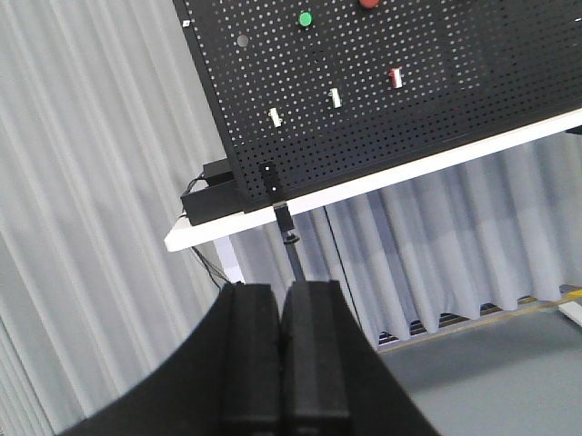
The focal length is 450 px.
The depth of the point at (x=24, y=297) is 1.68 m.
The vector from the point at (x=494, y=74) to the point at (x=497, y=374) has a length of 1.02 m.
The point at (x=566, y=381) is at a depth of 1.33 m.
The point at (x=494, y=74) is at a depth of 0.89 m.
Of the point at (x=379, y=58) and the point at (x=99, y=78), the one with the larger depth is the point at (x=99, y=78).
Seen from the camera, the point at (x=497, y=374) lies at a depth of 1.45 m.
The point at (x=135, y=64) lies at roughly 1.52 m from the camera.
